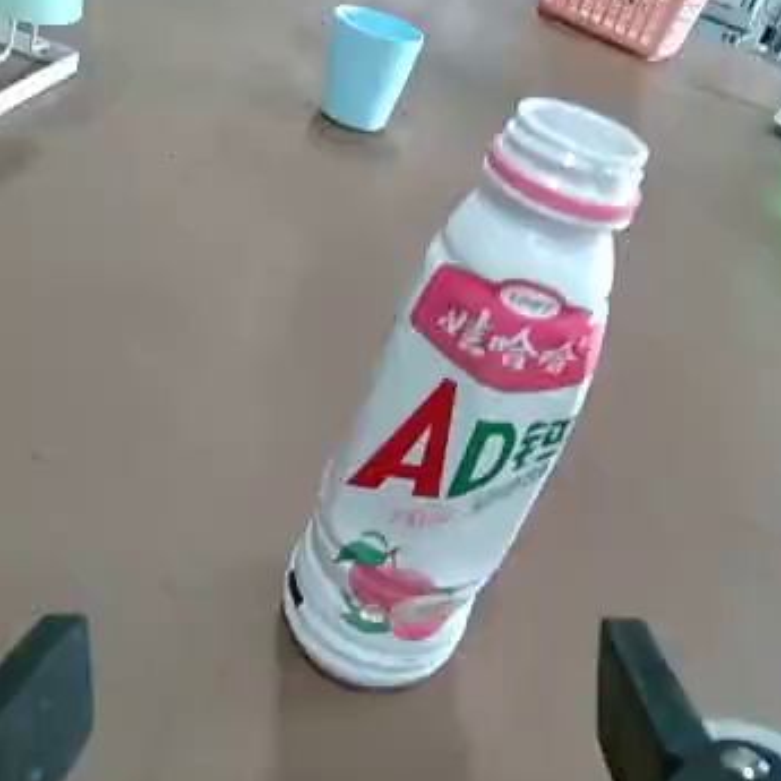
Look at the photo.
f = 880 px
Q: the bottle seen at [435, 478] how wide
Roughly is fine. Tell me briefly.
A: The bottle seen at [435, 478]: about 2 inches.
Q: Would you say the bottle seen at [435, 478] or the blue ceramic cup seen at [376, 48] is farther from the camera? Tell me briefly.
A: Looks like the blue ceramic cup.
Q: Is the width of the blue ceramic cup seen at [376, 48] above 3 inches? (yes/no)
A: No
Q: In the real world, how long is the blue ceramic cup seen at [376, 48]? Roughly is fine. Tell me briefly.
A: Estimated 4 inches.
